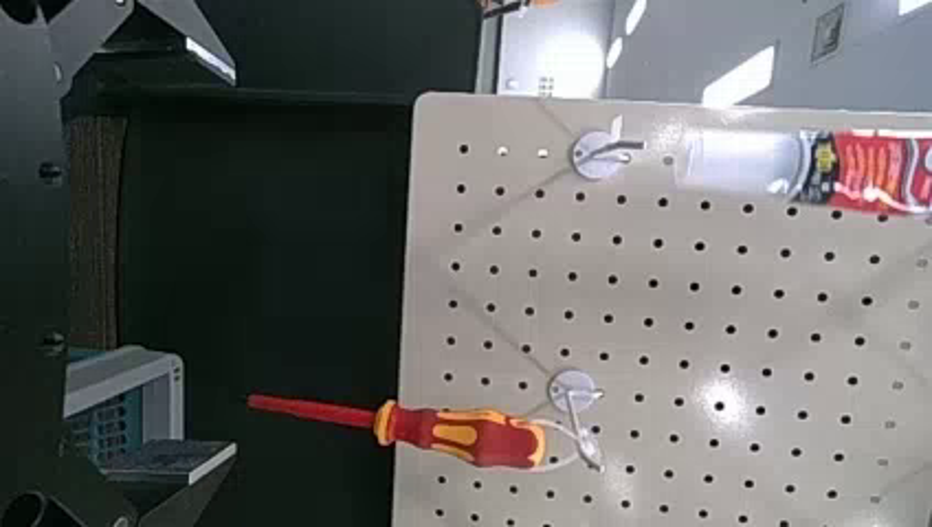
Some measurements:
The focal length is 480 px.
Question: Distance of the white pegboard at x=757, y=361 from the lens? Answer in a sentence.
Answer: The picture puts the white pegboard at x=757, y=361 at a depth of 34.7cm.

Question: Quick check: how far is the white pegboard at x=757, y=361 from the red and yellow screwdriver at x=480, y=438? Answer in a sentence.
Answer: The white pegboard at x=757, y=361 and the red and yellow screwdriver at x=480, y=438 are 22.0cm apart.

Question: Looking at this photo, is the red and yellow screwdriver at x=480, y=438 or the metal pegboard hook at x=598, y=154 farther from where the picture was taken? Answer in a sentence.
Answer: Ranking the red and yellow screwdriver at x=480, y=438 and the metal pegboard hook at x=598, y=154 by depth, the farther comes out as the metal pegboard hook.

